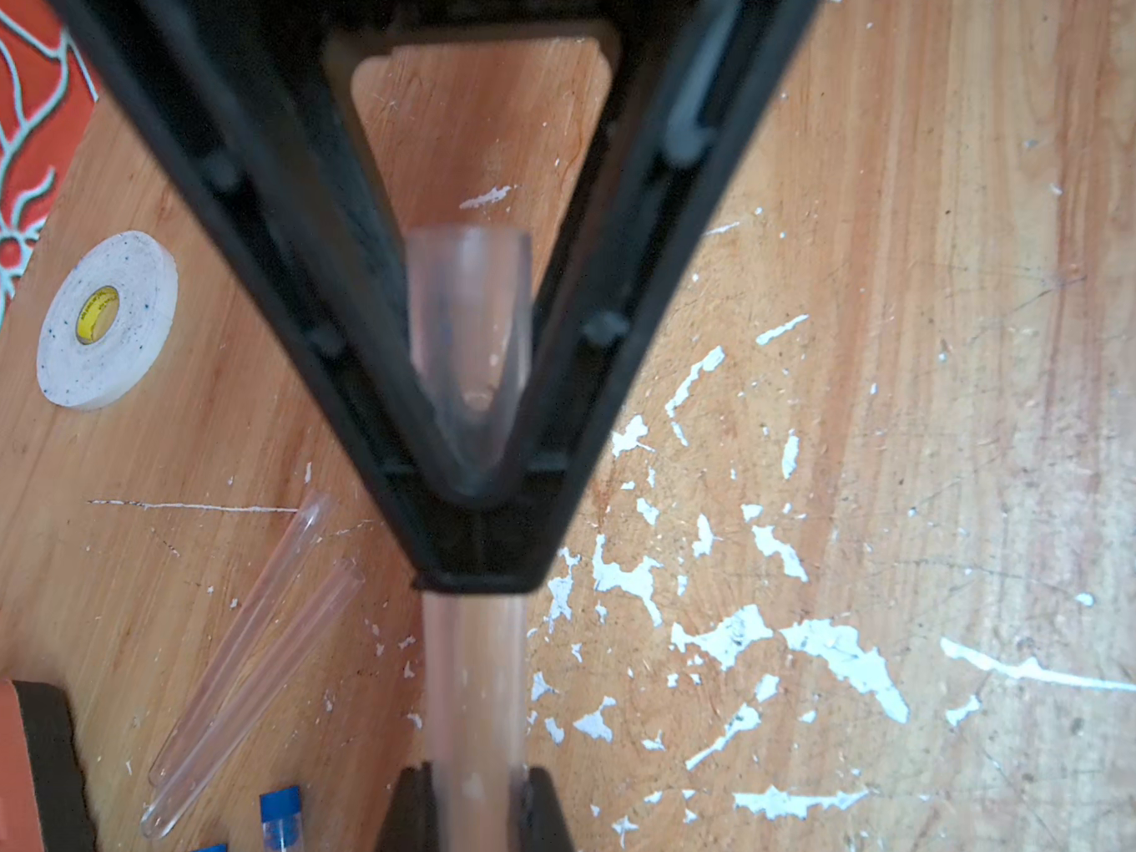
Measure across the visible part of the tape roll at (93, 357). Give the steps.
Real size ≈ 12.0 cm
Edge pixels: (66, 406), (150, 237)
Size in the image = √((150 - 66)² + (406 - 237)²) = 189 px
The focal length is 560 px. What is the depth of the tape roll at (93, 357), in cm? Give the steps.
Distance from the camera = focal length × real size / size in the image = 560 × 12.0 / 189 = 35.6 cm
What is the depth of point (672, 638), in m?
0.200
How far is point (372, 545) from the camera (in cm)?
26.0
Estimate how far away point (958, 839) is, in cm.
15.9
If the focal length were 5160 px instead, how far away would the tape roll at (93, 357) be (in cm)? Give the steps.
Distance from the camera = focal length × real size / size in the image = 5160 × 12.0 / 189 = 327.6 cm
